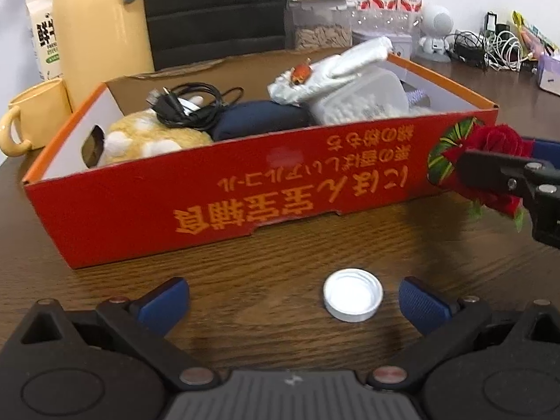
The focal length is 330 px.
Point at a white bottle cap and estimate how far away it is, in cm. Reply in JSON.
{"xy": [352, 294], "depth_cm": 16.2}
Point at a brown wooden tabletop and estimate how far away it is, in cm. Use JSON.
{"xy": [76, 301], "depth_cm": 16.6}
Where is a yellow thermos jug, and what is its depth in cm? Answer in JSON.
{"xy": [98, 14], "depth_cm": 31.7}
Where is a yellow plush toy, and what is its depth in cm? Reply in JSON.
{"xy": [151, 136], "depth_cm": 22.7}
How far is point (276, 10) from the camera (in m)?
0.49
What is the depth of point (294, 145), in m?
0.18
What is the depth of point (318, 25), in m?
0.52
